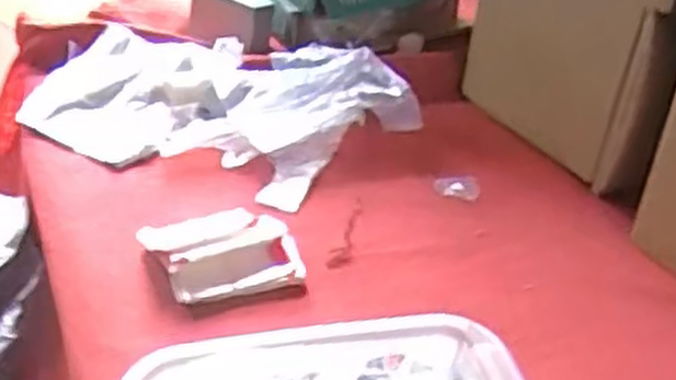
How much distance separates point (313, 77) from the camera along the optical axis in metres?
1.066

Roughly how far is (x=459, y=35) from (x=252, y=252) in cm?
65.8

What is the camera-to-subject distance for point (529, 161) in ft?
3.437

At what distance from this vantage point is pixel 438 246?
0.898 metres

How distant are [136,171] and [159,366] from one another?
15.38 inches

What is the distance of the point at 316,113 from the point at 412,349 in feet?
1.384

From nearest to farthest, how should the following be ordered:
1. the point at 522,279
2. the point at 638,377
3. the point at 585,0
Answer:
the point at 638,377 < the point at 522,279 < the point at 585,0

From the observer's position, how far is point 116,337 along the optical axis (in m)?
0.774

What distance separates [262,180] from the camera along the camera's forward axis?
1005 mm

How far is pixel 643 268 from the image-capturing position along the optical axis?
0.862 metres

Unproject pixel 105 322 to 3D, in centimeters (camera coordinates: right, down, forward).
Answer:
(-21.8, 12.4, 79.2)

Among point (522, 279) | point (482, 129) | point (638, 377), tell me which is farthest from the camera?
point (482, 129)

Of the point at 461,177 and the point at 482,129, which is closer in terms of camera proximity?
the point at 461,177

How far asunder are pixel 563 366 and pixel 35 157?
0.646 m

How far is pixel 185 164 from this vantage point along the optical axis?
0.997 metres

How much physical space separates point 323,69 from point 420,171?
181mm

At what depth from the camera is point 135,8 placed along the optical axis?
1366 millimetres

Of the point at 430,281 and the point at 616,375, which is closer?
the point at 616,375

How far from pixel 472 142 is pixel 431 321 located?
408 mm

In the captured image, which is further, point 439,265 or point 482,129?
point 482,129

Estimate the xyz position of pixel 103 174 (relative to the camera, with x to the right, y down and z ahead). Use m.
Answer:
(-0.283, -0.017, 1.005)

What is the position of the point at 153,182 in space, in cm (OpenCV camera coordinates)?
(-21.4, -0.8, 97.6)

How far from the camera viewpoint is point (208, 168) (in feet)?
3.275
